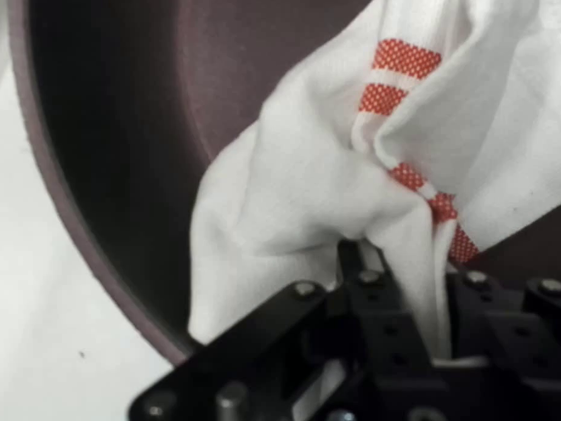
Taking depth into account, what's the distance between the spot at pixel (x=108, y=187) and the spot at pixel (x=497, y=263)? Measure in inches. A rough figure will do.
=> 6 in.
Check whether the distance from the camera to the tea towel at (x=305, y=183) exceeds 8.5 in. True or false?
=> False.
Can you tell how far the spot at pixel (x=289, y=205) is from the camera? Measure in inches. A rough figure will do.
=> 6 in.
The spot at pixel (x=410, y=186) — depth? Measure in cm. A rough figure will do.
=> 15 cm.
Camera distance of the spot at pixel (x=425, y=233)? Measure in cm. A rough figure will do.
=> 14 cm.
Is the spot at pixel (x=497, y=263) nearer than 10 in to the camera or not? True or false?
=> True.
